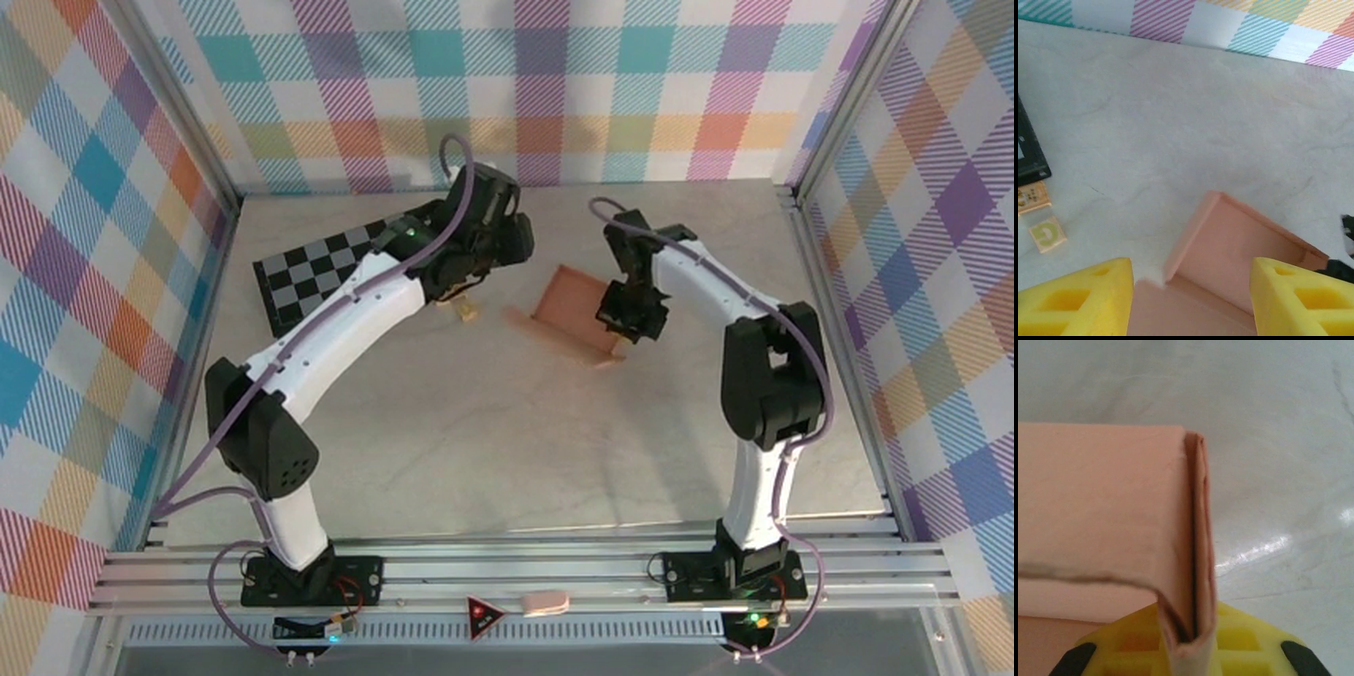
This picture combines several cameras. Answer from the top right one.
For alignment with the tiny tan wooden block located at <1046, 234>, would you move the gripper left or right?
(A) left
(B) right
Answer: A
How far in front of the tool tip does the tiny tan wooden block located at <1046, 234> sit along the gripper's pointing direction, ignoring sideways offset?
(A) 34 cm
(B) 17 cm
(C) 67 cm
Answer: B
